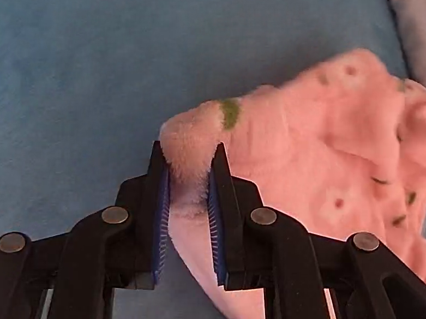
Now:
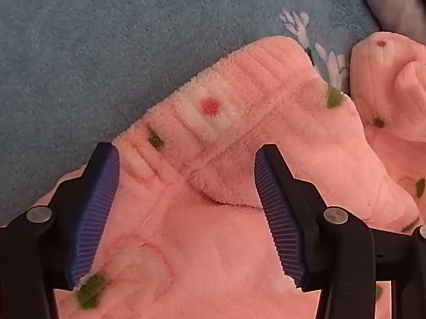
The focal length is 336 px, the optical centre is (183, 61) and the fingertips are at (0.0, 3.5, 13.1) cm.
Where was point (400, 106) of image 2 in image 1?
[413, 132]
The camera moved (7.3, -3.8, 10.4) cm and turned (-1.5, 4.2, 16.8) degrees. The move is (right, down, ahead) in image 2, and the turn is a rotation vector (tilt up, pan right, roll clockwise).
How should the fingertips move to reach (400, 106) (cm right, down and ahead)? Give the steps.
In image 1: (413, 132)
Lens distortion: too large to triangulate
Estimated depth ≈ 21.8 cm
Right of the camera ≈ 16.7 cm
Down from the camera ≈ 3.4 cm
Offset = (right, down, depth) - fingertips = (16.7, 3.4, 21.8) - (0.0, 3.5, 13.1) = (16.7, -0.1, 8.7) cm
Would closing now pinch that exact spot? no
